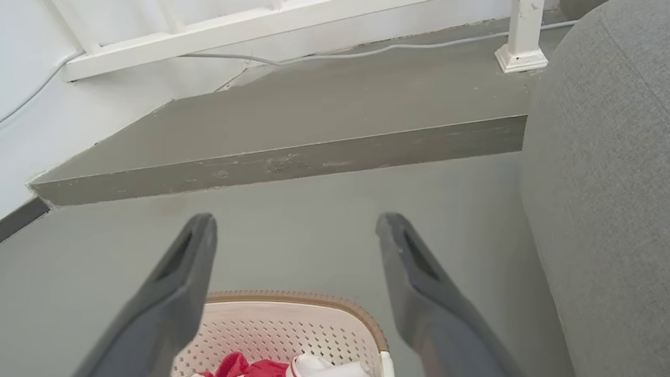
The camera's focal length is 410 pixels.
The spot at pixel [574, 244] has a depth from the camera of 35.1 centimeters.
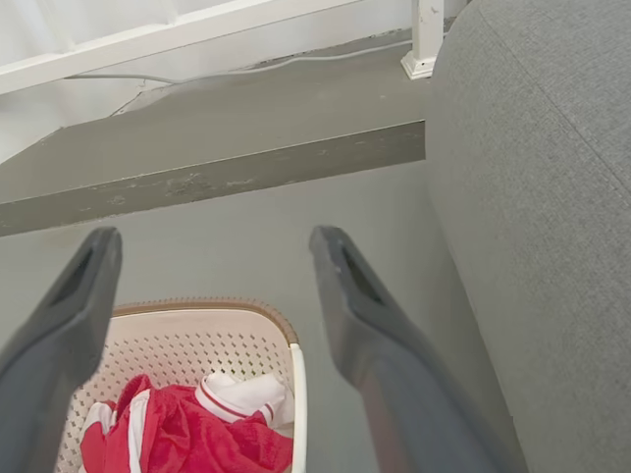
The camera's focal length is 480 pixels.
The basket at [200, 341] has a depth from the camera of 51.1 centimeters.
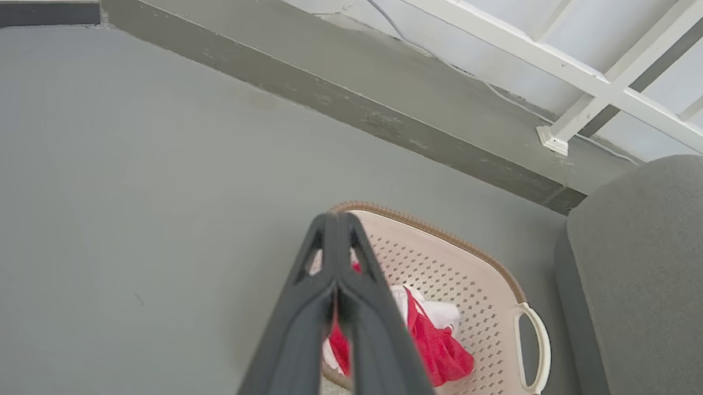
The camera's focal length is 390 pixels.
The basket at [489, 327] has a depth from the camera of 52.3 centimeters.
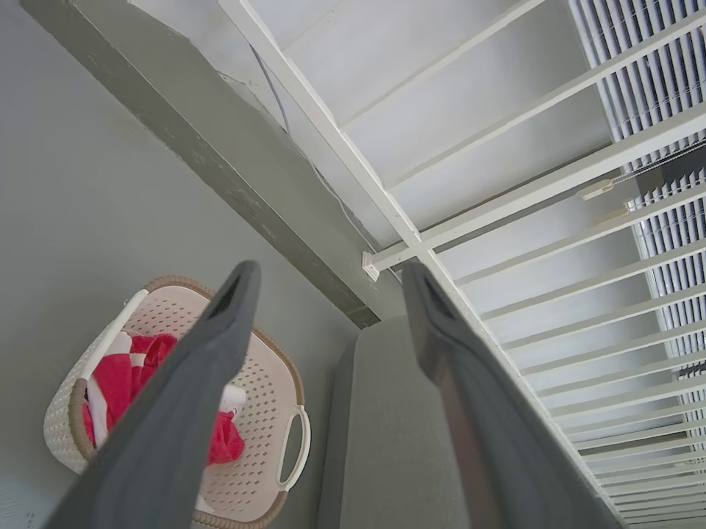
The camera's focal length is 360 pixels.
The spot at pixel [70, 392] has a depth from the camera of 29.2 centimeters.
